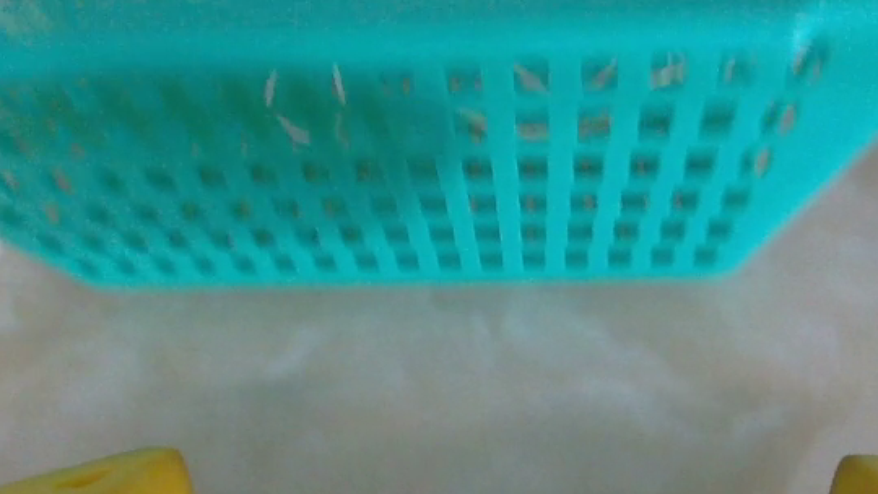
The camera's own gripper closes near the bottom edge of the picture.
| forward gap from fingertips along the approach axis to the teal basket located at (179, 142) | 1.6 in |
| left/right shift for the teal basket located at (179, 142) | Left: 2.3 in |
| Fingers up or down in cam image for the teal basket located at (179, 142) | Up |
